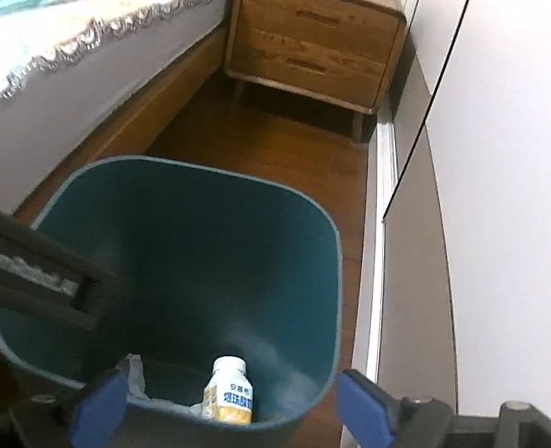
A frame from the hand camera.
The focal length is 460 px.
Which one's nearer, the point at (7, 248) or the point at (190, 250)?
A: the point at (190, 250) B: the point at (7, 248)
B

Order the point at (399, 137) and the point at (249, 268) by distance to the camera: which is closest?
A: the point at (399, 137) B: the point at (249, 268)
B

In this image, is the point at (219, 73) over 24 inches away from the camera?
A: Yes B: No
A

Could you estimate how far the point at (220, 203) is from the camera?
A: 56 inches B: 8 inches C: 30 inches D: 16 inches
D

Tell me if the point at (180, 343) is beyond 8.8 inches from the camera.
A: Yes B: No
A

